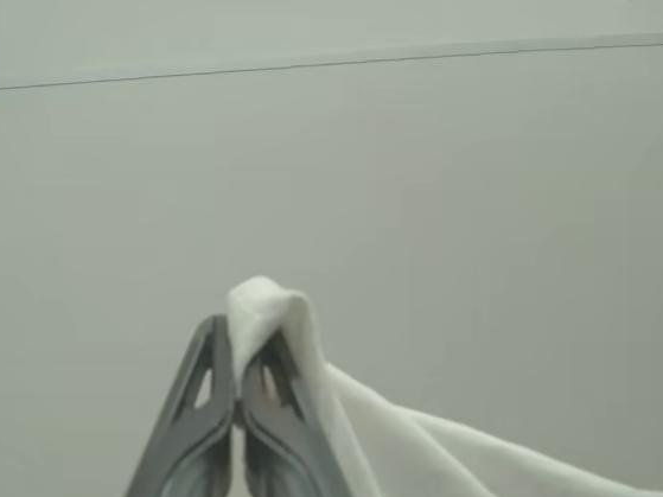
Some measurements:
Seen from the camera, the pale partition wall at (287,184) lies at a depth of 58.3cm.
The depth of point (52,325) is 50.6cm.
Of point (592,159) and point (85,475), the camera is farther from point (592,159).
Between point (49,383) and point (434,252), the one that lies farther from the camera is point (434,252).
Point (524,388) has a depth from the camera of 60.3cm.
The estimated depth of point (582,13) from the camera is 68.7cm.
